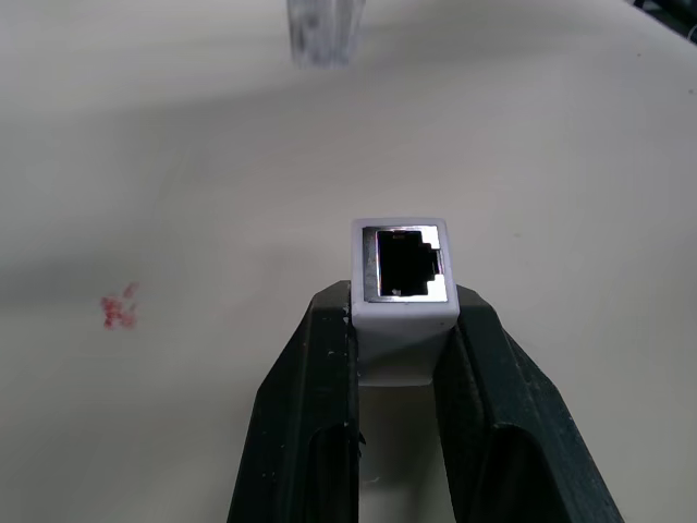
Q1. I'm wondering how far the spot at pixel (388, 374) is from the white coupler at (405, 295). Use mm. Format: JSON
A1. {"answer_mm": 20}

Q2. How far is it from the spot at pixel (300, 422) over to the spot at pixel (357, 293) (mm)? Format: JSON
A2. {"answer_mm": 25}

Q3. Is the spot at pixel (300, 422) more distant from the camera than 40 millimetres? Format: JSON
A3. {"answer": true}

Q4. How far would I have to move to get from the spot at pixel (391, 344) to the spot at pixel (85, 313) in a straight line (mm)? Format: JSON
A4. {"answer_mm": 79}

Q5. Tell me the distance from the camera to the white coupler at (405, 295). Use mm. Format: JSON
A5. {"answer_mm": 77}

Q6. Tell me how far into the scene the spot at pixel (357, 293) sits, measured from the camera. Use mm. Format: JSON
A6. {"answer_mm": 76}

